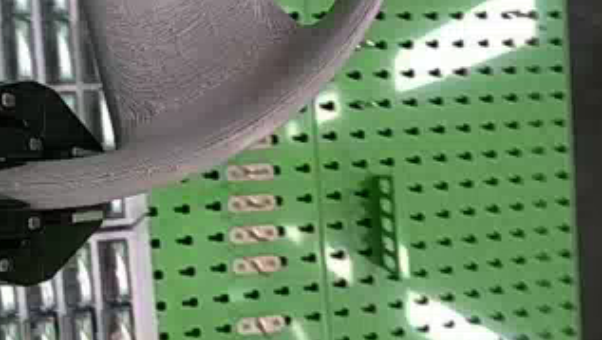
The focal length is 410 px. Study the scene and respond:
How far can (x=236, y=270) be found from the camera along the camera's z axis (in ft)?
2.118

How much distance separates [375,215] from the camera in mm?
691

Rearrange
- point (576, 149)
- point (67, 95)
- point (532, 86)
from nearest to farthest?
point (67, 95) < point (532, 86) < point (576, 149)

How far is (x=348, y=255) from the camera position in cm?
69.3

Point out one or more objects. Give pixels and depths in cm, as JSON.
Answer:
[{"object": "narrow green slotted bracket", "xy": [386, 228], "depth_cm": 66.2}]

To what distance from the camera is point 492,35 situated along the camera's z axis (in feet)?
2.501

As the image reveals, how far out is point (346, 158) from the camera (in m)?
0.693

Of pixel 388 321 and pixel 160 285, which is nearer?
pixel 160 285

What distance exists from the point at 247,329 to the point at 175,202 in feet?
0.772

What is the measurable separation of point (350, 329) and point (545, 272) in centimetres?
38.8

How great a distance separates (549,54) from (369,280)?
0.530 meters

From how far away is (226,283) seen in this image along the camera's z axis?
0.642m

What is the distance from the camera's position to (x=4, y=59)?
434 mm

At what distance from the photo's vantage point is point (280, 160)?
66.5cm

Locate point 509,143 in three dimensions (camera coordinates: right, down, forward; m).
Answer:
(0.374, -0.047, 0.769)

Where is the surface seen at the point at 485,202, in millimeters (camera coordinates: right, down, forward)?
(326, 58, 755)

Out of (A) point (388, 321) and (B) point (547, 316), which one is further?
(B) point (547, 316)

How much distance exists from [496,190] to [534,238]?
118 millimetres
